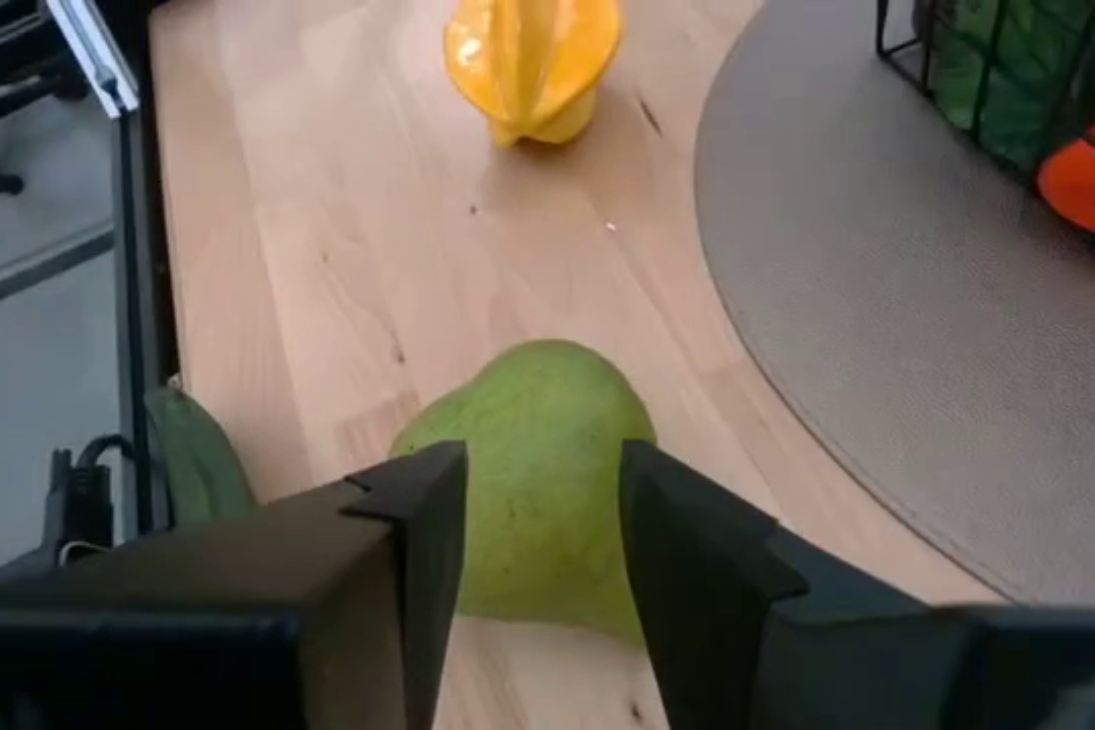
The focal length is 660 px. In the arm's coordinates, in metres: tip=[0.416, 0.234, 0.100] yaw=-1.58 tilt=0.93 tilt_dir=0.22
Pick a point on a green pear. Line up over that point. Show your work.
Green pear: at (536, 473)
Spot straight below the gripper: (582, 555)
Offset right in the image ≈ -0.008 m
Offset up in the image ≈ 0.017 m
Image right, in the arm's axes = (cos(yaw), sin(yaw)) = (cos(-1.58), sin(-1.58)) = (-0.009, -1.000)
Image up, in the arm's axes = (-sin(yaw), cos(yaw)) = (1.000, -0.009)
Move = offset right × image right + offset up × image up = -0.008 × (-0.009, -1.000) + 0.017 × (1.000, -0.009) = (0.017, 0.008) m
Goal = tip + move = (0.416, 0.234) + (0.017, 0.008) = (0.433, 0.242) m
Length of the move = √(0.017² + 0.008²) = 0.019 m
Lined up before moving (within 0.02 m)? 0.019 < 0.02, so yes
